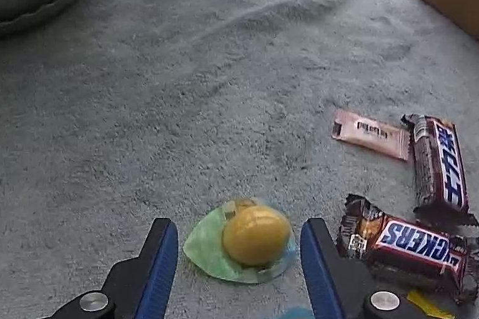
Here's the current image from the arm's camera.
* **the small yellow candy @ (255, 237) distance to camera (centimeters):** 15.5
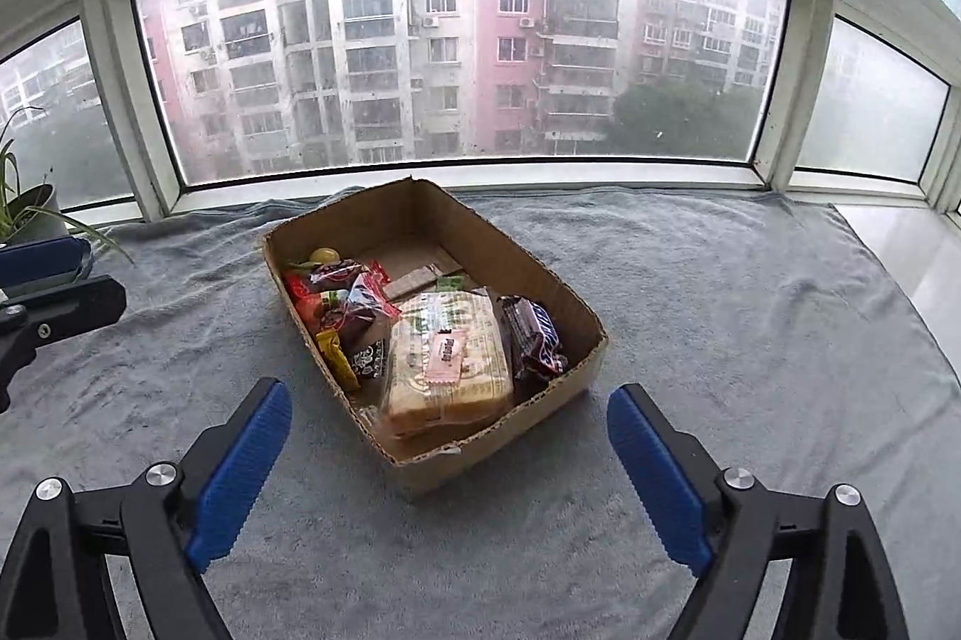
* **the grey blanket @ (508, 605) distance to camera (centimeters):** 19.0
